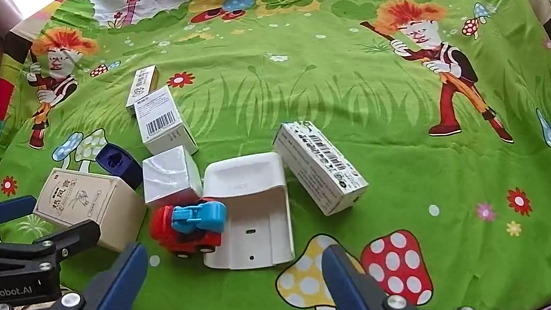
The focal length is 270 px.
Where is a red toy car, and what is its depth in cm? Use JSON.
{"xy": [200, 240], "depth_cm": 17.2}
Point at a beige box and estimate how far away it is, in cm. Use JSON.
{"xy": [73, 197], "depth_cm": 19.6}
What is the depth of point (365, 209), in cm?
18.7
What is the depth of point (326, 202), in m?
0.174
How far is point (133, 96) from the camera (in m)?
0.309
